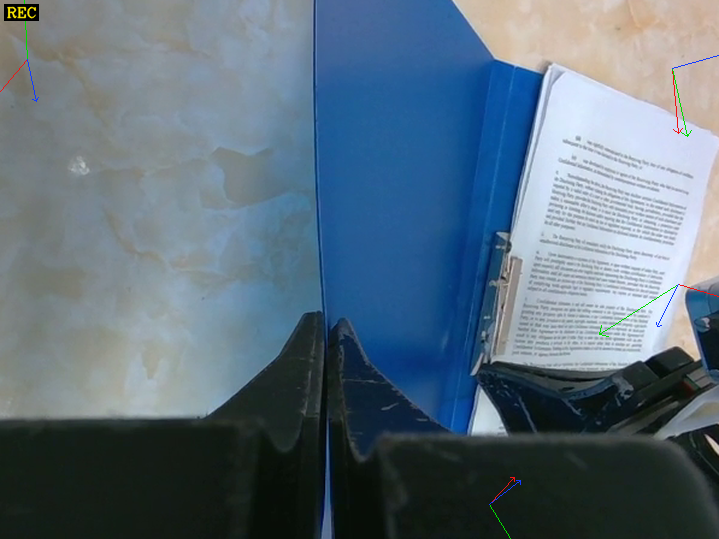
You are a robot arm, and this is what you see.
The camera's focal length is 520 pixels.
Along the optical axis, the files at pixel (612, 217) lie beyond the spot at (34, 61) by 21.4cm.
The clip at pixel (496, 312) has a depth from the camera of 36.3cm.
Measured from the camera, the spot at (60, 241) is 21.5cm away.
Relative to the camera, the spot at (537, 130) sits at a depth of 35.1cm.
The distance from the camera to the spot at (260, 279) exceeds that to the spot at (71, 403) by 3.9cm.
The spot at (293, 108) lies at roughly 25.9cm from the camera.
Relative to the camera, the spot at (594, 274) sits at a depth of 41.3cm.
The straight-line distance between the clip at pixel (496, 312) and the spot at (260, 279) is 17.4cm.
